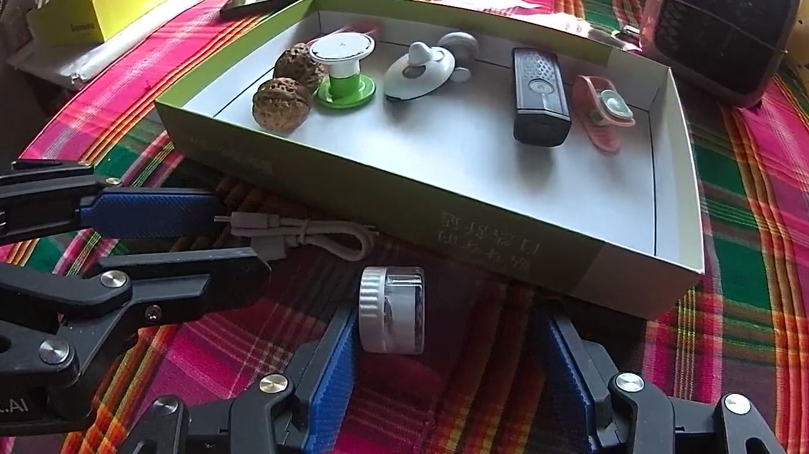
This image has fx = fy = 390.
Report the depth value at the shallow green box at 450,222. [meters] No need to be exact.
The camera is 0.12 m from the shallow green box at 450,222.
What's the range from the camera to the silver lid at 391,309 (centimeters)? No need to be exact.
About 10 cm from the camera.
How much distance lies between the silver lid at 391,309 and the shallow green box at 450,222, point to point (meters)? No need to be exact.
roughly 0.03 m
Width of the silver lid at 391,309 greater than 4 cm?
no
